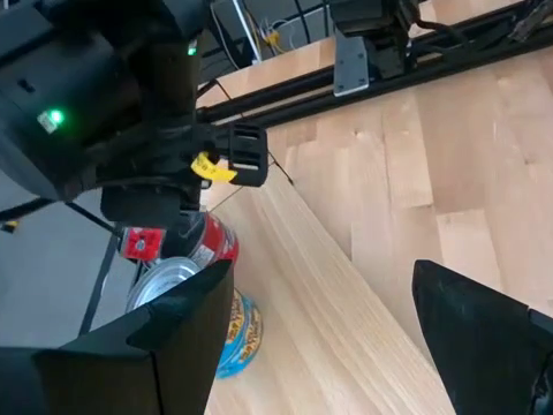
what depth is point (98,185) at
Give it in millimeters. 209 mm.
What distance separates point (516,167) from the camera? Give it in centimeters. 37.1 cm.
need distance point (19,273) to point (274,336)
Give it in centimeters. 260.3 cm.
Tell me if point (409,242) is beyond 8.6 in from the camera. Yes.
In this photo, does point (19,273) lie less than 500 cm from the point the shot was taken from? Yes.
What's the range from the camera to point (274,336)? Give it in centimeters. 35.3 cm.
